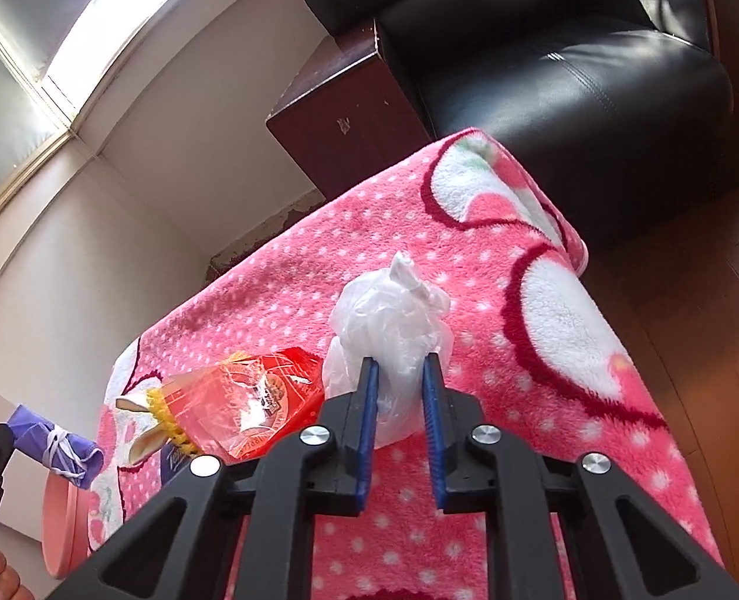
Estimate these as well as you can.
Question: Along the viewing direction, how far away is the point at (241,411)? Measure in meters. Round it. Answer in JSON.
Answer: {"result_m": 0.16}

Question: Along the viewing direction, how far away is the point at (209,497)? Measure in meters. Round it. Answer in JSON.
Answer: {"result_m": 0.06}

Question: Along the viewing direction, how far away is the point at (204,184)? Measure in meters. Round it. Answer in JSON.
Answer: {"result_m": 1.27}

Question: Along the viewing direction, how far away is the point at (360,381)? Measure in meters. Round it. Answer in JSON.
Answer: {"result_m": 0.11}

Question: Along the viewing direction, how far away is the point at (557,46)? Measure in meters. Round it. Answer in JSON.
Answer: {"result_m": 0.50}

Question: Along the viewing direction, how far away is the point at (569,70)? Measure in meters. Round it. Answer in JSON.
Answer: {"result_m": 0.44}

